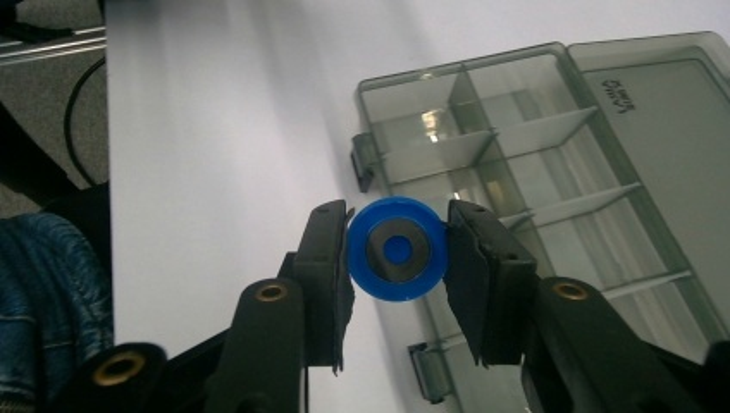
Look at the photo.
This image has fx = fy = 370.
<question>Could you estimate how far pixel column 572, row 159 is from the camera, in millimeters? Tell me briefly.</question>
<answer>242 mm.</answer>
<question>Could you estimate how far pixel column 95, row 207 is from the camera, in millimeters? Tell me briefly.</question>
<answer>349 mm.</answer>
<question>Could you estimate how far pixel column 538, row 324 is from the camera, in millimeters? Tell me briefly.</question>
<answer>68 mm.</answer>
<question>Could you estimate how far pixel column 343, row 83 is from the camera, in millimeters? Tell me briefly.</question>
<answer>259 mm.</answer>
